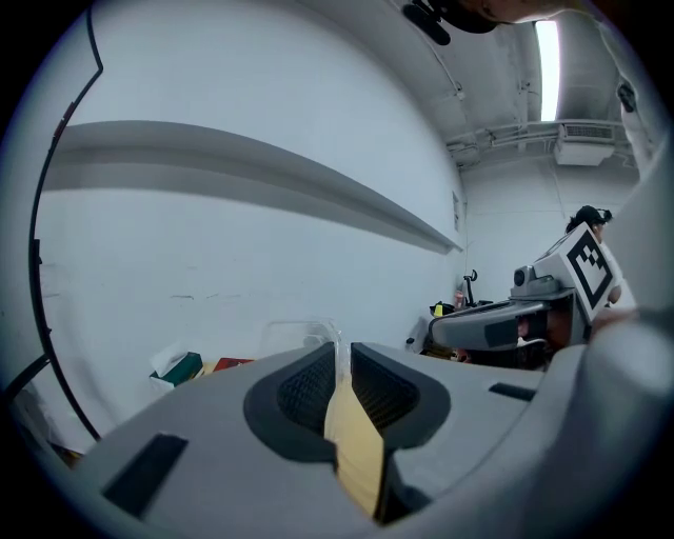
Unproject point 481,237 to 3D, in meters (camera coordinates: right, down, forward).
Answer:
(2.456, -0.511, 2.148)

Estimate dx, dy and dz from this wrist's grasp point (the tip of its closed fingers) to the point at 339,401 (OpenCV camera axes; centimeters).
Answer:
(-0.4, 33.1, 26.4)

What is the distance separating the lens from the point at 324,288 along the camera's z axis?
743 millimetres

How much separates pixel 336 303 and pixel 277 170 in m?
0.660

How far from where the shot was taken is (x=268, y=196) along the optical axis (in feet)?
1.801

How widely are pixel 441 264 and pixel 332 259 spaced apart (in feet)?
5.935

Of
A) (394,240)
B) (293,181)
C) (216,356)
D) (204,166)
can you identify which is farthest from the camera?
(394,240)

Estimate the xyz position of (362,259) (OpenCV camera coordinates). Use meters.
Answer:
(0.141, -0.044, 0.899)

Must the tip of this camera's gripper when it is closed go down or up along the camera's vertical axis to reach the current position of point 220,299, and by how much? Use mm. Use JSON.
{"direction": "down", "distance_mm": 58}

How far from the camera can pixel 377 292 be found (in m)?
1.005

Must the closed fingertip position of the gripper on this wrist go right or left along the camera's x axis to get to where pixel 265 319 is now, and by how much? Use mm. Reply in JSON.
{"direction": "left", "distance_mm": 289}

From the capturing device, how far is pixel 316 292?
714mm

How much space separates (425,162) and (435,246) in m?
0.952

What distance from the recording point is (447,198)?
1.597 metres

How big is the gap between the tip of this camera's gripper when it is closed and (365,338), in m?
0.958

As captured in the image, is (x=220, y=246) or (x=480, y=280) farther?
(x=480, y=280)

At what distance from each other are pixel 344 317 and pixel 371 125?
1.069 metres

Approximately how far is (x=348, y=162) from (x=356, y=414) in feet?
2.843

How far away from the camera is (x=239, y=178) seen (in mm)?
474

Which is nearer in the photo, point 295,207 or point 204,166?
point 204,166

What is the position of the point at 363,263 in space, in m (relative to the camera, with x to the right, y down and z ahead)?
(0.148, -0.020, 0.908)

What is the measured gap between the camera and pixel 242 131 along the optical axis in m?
0.333

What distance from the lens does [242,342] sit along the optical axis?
1.683ft

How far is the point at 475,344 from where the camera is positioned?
0.300 ft

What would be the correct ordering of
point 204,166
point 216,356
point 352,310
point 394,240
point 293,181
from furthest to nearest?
point 394,240 > point 352,310 > point 293,181 > point 216,356 > point 204,166

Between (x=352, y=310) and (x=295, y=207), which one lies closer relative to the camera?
(x=295, y=207)

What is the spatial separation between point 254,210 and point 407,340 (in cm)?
156.9
